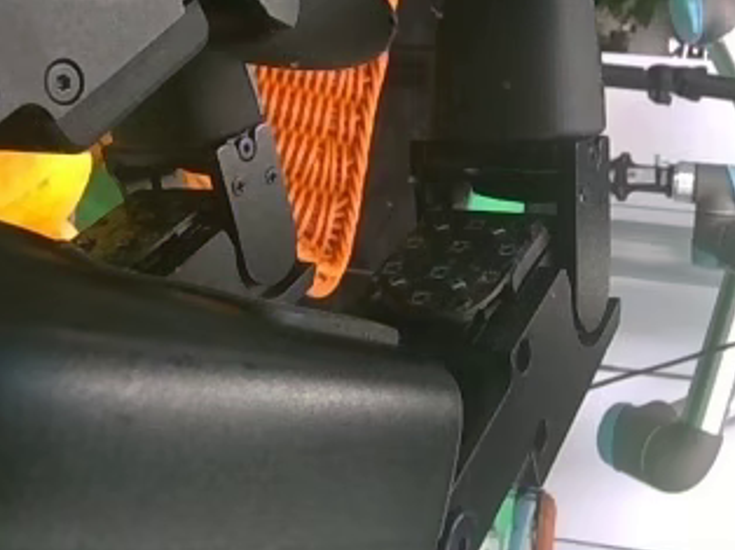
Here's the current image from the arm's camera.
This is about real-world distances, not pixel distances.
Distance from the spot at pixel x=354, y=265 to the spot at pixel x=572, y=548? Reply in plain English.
Straight-line distance, the spot at pixel x=572, y=548 to the spot at pixel x=354, y=265: 136.6 centimetres.
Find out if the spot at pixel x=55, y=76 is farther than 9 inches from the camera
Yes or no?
no
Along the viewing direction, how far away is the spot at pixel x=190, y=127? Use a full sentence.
Relative to the camera, the spot at pixel x=190, y=127 sits at a depth of 17.2 centimetres.
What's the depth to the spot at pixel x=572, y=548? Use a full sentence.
The distance from the camera to the spot at pixel x=572, y=548 is 205.8 centimetres.
